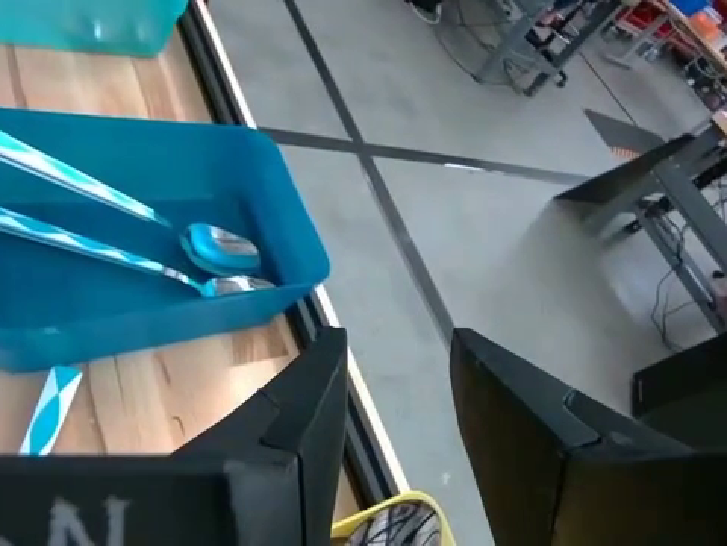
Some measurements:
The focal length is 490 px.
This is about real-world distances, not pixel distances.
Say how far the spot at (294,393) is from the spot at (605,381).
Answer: Just about 227.2 cm.
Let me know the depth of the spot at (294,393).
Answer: Its depth is about 7.4 cm.
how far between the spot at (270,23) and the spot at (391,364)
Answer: About 165.7 cm.
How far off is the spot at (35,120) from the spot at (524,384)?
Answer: That's roughly 28.7 cm.
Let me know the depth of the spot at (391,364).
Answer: It's about 151.1 cm away.
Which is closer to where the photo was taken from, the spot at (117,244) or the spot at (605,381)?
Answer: The spot at (117,244) is nearer.
